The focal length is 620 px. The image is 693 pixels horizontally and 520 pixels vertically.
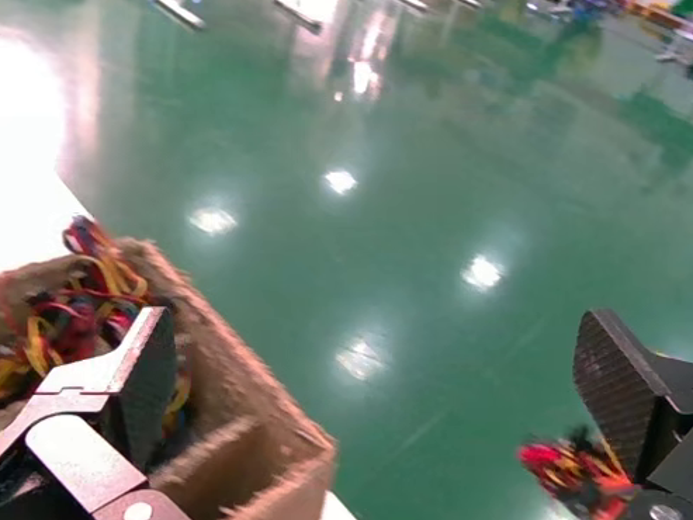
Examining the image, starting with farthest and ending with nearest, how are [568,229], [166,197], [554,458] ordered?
[568,229], [166,197], [554,458]

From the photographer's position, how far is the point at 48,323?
1.459 ft

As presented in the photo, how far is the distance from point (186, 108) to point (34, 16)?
1.22 m

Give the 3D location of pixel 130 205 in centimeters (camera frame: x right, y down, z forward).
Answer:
(-77.9, -19.3, 219.6)

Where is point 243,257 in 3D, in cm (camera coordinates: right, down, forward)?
(-35.2, -0.6, 209.7)

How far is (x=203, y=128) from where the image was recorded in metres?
2.73

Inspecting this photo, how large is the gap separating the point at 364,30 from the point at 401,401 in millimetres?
3163

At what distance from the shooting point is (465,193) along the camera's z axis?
277.2 centimetres

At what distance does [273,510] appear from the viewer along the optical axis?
371 millimetres

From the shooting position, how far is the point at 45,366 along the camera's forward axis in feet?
1.36

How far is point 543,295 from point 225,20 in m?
2.71

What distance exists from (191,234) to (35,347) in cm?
176.0

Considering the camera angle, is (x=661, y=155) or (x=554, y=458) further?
(x=661, y=155)

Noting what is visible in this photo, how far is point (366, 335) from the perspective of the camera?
1.93 meters

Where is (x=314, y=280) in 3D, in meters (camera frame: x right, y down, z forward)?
(-0.112, 0.071, 2.088)

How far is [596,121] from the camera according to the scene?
149.44 inches

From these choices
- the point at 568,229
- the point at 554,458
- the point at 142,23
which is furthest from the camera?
the point at 142,23

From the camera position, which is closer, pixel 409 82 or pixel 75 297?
pixel 75 297

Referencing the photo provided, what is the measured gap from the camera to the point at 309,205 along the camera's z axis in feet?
7.98

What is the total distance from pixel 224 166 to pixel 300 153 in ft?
1.24

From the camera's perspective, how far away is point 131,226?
82.86 inches

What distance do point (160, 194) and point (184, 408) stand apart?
6.272 ft

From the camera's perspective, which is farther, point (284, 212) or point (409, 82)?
point (409, 82)
